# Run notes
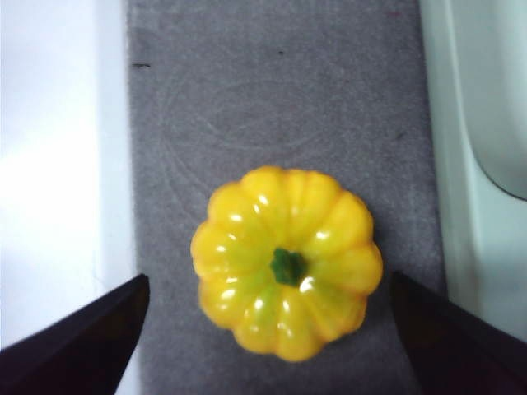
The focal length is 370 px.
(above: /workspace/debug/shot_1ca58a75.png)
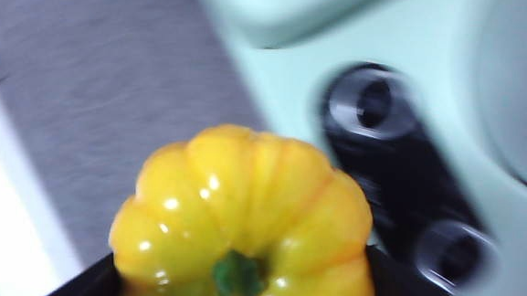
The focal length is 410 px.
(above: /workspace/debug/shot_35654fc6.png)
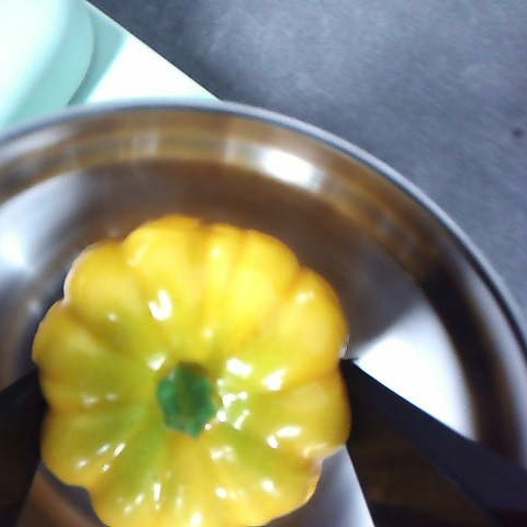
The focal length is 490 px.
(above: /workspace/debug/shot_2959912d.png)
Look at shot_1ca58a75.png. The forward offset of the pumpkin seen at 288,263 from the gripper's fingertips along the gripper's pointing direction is 1.5 centimetres.
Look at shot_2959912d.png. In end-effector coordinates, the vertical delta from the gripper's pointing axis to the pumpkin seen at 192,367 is 1.8 centimetres up.
